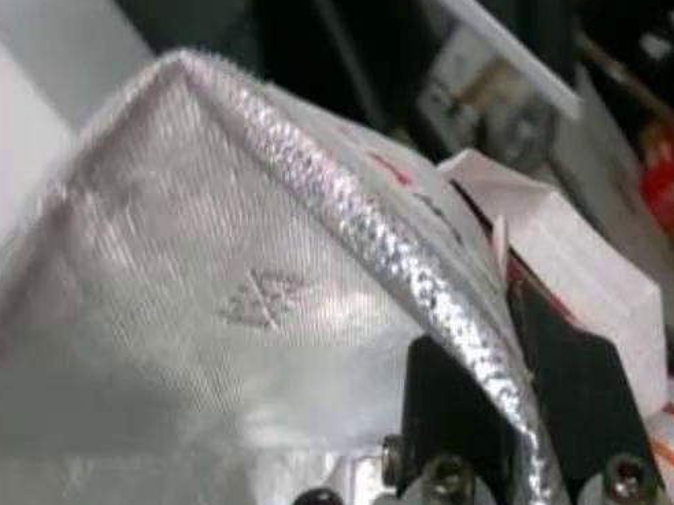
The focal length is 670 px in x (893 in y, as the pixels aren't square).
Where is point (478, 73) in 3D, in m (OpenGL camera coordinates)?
(0.469, 0.442, -2.162)

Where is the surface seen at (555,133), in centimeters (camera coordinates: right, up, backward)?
(63.8, 26.1, -187.8)

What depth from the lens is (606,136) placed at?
2.377 meters

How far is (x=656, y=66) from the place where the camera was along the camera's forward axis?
244.0 cm

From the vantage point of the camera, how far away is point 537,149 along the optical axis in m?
1.757

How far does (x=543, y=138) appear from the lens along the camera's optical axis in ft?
5.826

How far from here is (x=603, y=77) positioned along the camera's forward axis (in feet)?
8.269

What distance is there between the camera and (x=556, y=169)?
70.08 inches

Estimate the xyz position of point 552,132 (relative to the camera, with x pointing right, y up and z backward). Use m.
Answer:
(0.620, 0.260, -1.851)

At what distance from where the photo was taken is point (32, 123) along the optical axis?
3.016ft

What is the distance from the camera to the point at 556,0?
1141mm

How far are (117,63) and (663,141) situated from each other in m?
2.140

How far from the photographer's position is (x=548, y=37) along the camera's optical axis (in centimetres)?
114.5
